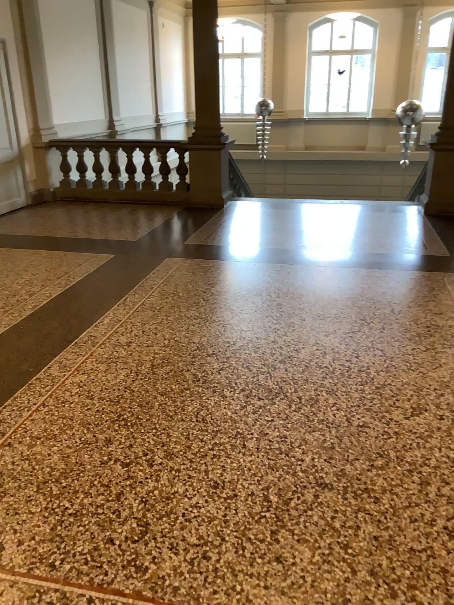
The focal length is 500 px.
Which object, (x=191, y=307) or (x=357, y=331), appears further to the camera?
(x=191, y=307)

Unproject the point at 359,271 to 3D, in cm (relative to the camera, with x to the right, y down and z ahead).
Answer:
(120, -22, 450)

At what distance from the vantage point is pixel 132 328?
11.3 feet

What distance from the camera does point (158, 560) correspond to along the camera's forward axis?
67.6 inches

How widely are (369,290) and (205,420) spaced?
2149 millimetres

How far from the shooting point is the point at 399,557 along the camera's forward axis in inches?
67.8

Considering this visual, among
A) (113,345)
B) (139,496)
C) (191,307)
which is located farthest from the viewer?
(191,307)

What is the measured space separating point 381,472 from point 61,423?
1.50 metres

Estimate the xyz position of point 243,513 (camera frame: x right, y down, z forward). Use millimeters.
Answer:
(67, 827, 1912)

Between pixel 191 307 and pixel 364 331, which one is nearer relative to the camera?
pixel 364 331

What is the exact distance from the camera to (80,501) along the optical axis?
197cm

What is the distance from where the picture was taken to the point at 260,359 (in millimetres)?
3043

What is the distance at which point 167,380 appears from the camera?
2826 mm

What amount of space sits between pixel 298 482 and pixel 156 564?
0.66 meters

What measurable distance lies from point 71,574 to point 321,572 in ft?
2.74

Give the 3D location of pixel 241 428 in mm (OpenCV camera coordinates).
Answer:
(73, 635, 2416)

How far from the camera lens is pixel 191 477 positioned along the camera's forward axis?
6.88 feet

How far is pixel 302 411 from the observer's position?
8.32ft

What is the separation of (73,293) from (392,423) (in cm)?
272

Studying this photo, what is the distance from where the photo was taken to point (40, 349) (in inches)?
126

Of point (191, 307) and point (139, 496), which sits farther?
point (191, 307)

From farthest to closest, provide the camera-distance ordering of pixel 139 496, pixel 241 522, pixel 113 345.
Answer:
1. pixel 113 345
2. pixel 139 496
3. pixel 241 522

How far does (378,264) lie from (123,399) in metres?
2.94
